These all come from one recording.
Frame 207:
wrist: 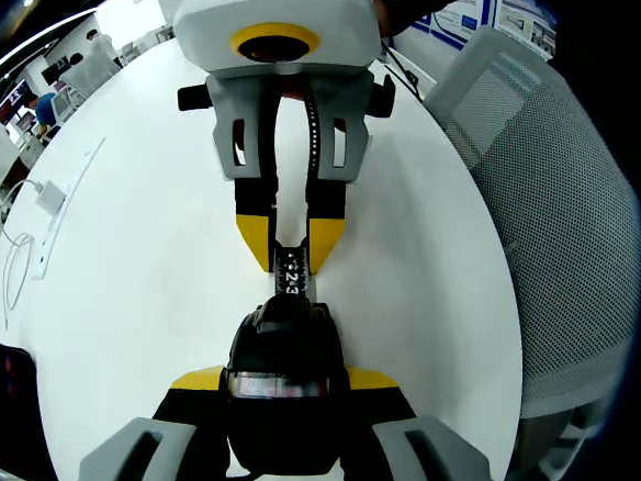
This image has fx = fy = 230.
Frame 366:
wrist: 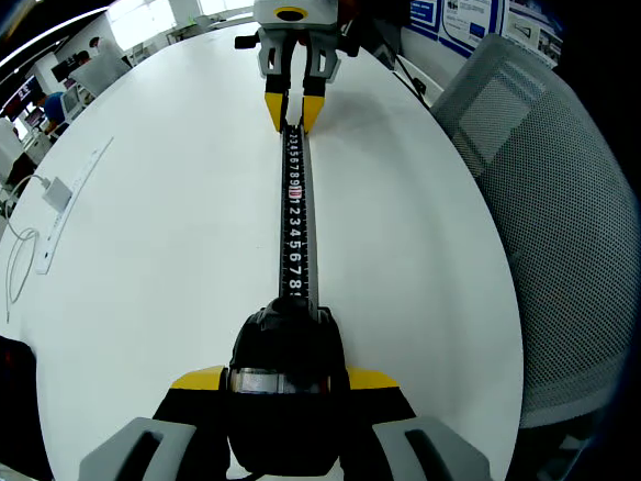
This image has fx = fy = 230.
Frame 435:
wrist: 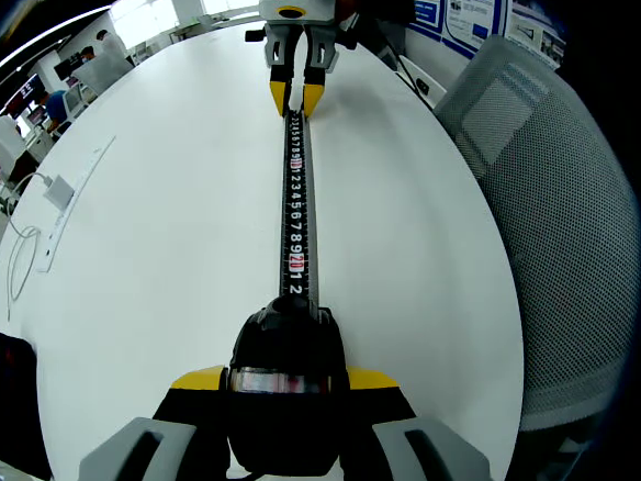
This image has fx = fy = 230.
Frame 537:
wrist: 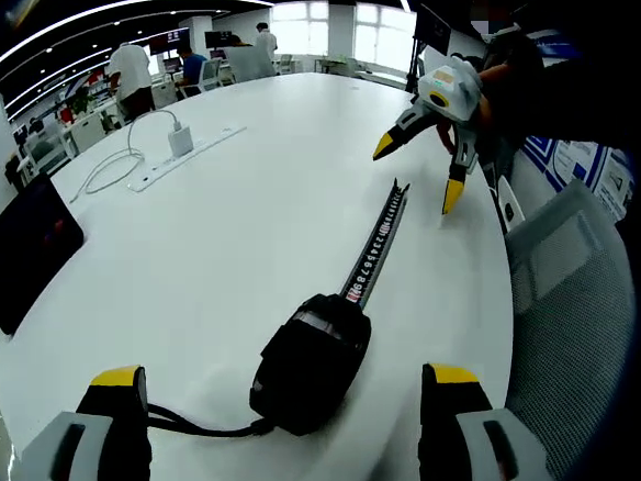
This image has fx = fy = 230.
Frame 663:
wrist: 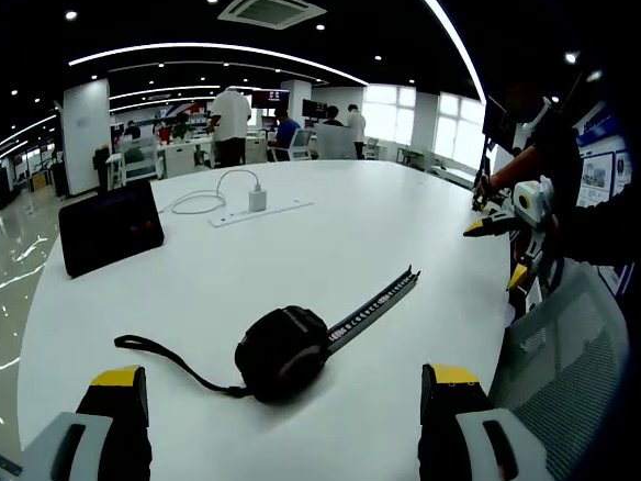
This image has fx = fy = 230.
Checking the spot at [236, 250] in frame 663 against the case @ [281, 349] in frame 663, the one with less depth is the case @ [281, 349] in frame 663.
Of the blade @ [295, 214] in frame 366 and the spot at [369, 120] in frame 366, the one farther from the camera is the spot at [369, 120] in frame 366.
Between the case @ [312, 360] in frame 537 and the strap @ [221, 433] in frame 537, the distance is 0.106 metres.
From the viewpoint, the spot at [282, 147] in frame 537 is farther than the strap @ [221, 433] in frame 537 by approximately 0.307 metres.
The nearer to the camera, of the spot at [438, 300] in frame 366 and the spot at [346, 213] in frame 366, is the spot at [438, 300] in frame 366.
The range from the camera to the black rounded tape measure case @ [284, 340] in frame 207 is 0.079 metres.
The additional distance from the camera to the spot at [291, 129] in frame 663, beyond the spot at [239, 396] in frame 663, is 2.800 metres.
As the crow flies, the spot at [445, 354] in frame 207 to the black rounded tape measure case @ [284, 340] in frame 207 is 0.136 metres.
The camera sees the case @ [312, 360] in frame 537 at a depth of 0.097 metres.
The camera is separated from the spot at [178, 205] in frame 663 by 0.567 metres.
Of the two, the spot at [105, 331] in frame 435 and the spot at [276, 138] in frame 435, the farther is the spot at [276, 138] in frame 435.
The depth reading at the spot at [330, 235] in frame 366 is 0.188 metres.
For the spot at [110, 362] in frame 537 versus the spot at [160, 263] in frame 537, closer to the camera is the spot at [110, 362] in frame 537.
